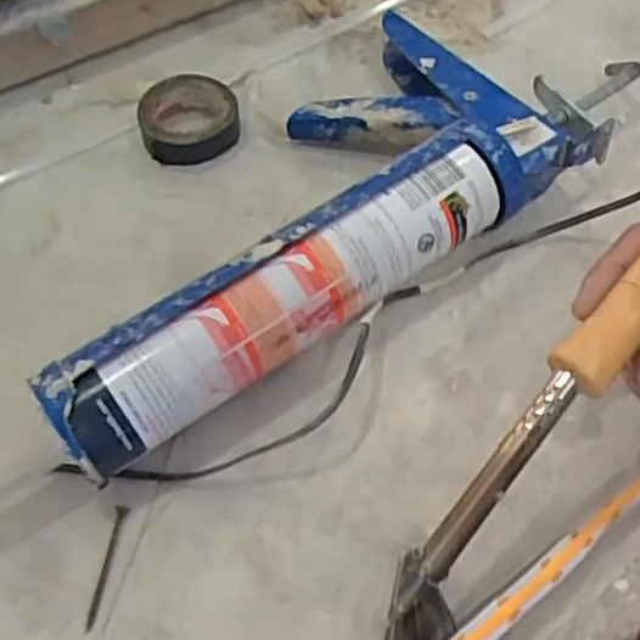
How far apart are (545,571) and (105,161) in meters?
0.30

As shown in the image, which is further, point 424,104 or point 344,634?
point 424,104

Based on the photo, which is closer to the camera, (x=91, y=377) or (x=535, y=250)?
(x=91, y=377)

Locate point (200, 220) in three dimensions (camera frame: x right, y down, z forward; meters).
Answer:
(-0.062, -0.051, 0.398)

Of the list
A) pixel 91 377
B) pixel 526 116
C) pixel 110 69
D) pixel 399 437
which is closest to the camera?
pixel 91 377

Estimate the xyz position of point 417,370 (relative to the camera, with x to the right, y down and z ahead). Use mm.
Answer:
(45, 23, 358)

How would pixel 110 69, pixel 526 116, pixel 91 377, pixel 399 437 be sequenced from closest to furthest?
1. pixel 91 377
2. pixel 399 437
3. pixel 526 116
4. pixel 110 69

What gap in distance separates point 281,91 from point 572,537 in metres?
0.28

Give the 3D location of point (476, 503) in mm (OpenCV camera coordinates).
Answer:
(54, 63, 268)

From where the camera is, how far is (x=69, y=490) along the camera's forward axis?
1.077 feet

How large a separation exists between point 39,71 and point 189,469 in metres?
0.25

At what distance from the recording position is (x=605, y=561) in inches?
12.32

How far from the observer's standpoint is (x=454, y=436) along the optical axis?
0.34 m

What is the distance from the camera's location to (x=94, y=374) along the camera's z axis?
0.30m

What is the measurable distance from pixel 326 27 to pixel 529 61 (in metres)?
0.12

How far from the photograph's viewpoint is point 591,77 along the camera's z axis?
45.5cm

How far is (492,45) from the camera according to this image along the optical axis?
46.1 cm

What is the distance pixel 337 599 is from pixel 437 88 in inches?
10.10

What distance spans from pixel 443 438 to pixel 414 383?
2.9cm

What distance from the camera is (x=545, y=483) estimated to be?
33.4 cm

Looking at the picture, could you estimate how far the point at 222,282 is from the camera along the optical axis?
31.8 cm

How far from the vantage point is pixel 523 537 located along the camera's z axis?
319 millimetres
